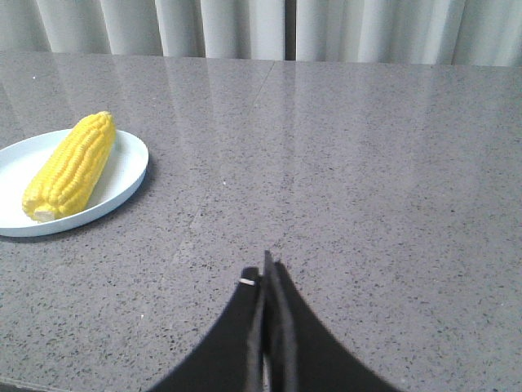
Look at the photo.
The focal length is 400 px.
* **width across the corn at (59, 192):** 0.053 meters.
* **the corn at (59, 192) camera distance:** 0.359 meters.
